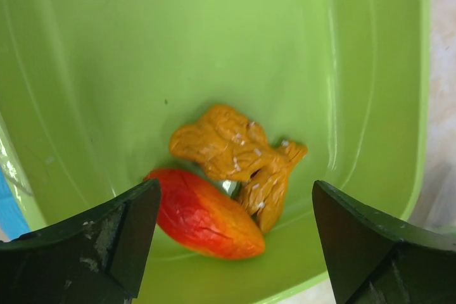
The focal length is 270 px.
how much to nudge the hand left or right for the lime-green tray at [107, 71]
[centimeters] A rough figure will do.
Just about 10 centimeters left.
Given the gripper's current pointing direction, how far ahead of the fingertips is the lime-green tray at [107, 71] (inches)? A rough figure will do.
Still 4 inches.
